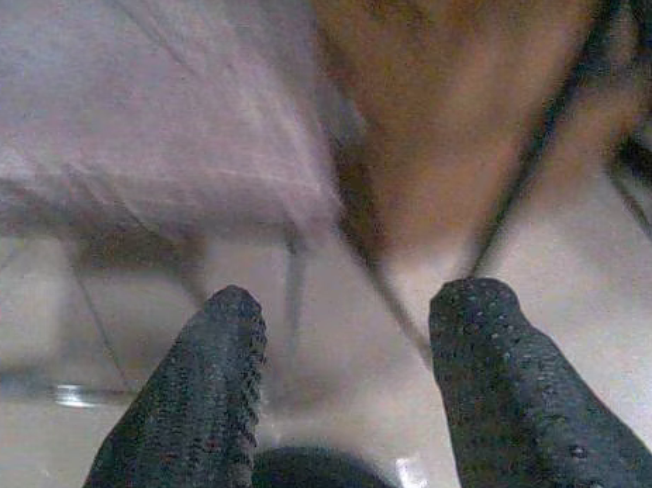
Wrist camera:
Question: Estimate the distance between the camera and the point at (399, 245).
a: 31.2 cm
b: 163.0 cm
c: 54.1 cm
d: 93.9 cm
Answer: d

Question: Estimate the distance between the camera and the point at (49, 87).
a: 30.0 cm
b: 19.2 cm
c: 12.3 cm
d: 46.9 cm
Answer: d

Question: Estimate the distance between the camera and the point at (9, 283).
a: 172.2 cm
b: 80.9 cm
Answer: b

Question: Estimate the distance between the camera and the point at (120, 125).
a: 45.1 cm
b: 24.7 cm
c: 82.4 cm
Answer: a

